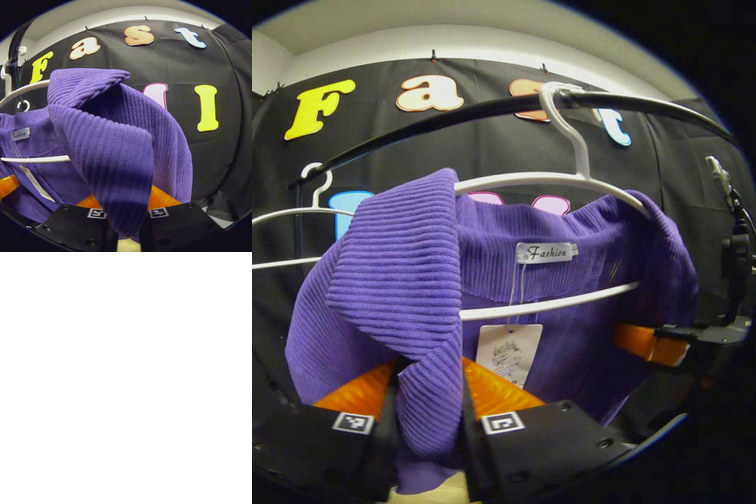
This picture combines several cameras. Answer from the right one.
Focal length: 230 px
Query: Is the point at (342, 128) at less than 100 centimeters from the camera? Format: JSON
Result: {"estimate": true}
Query: Is the rail located at (429, 122) at less than 40 centimeters from the camera? Format: JSON
Result: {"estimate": true}
Query: Is the point at (455, 224) at less than 5 centimeters from the camera? Format: JSON
Result: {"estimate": false}
Query: Is the purple cardigan located at (402, 294) at less than 10 centimeters from the camera? Format: JSON
Result: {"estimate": true}
Query: Is the point at (375, 286) at less than 4 centimeters from the camera? Format: JSON
Result: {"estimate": false}
Query: Is the point at (367, 294) at less than 3 centimeters from the camera? Format: JSON
Result: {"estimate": false}
Query: Which is the far one, the point at (538, 171) or the point at (344, 312)? Format: JSON
Result: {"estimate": "point at (538, 171)"}
Query: How far is the point at (287, 176) from me, looking through this camera in cm? Format: JSON
Result: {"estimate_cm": 46.3}
